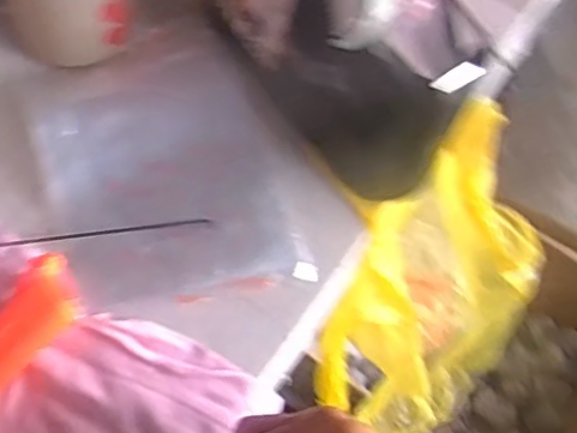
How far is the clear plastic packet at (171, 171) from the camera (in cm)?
38.6
